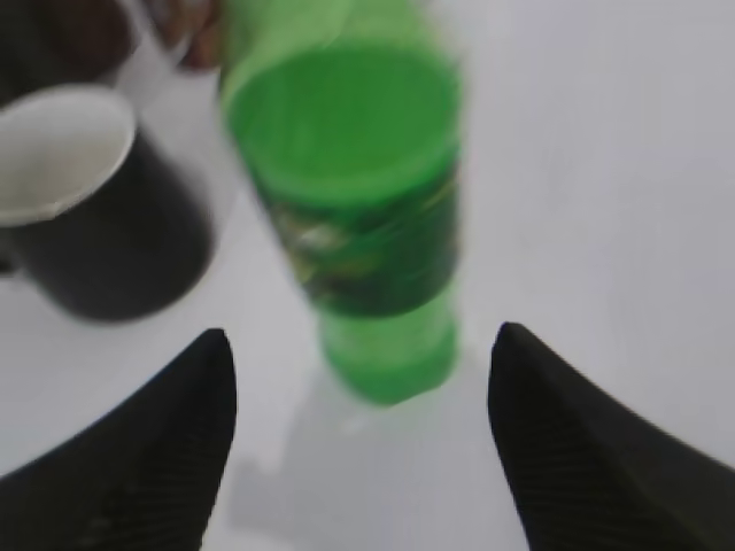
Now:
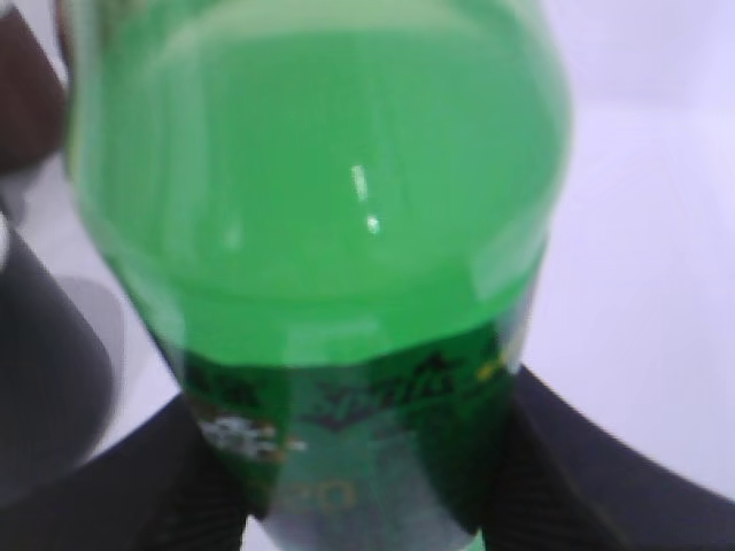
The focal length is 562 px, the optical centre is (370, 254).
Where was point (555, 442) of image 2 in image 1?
on the gripper
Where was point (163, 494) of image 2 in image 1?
on the gripper
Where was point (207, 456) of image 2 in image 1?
on the gripper
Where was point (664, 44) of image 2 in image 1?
out of view
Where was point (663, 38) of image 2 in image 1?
out of view
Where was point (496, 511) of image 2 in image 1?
on the gripper
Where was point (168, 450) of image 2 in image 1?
on the gripper
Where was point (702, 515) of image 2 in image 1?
on the gripper
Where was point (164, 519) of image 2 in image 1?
on the gripper
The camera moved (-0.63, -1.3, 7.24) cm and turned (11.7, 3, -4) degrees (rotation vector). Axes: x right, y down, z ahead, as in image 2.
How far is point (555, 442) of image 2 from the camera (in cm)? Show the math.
In image 1: it moves with the camera, so can't triangulate
Estimated depth ≈ 7.7 cm
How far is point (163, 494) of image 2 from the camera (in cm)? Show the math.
In image 1: it moves with the camera, so can't triangulate
Estimated depth ≈ 6.5 cm
